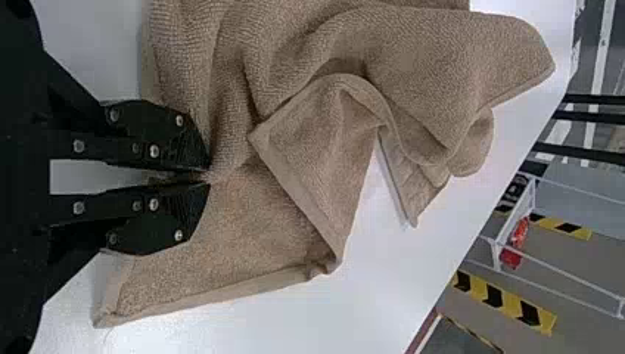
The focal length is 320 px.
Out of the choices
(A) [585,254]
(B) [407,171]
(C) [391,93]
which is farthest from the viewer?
(A) [585,254]

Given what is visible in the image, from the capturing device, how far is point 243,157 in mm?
211

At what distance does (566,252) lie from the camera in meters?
1.95

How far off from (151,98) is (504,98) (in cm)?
27.9

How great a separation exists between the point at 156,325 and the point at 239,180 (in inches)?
4.29

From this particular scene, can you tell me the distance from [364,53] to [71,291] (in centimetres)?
24.6

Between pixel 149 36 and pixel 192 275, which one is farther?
pixel 192 275

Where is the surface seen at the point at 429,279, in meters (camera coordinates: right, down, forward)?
(0.167, 0.155, 0.475)

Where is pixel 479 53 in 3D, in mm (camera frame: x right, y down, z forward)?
(125, -93, 244)

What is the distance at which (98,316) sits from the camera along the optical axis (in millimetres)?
184

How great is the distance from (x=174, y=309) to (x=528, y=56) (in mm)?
333

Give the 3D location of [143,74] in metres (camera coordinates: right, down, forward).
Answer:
(-0.096, -0.056, 0.175)

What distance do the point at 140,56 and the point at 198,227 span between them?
109 millimetres

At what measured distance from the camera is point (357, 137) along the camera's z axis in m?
0.28

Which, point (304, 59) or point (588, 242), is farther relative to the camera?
point (588, 242)

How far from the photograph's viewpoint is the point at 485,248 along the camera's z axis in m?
2.11

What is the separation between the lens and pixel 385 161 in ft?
1.09

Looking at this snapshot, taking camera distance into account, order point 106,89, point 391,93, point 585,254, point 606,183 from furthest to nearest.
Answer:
point 606,183 → point 585,254 → point 391,93 → point 106,89

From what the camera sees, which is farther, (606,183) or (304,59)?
(606,183)

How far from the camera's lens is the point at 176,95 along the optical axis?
18.1 centimetres

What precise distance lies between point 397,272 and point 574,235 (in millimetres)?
2232

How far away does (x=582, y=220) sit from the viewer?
201.5 cm

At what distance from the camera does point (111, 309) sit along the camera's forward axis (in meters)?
0.19
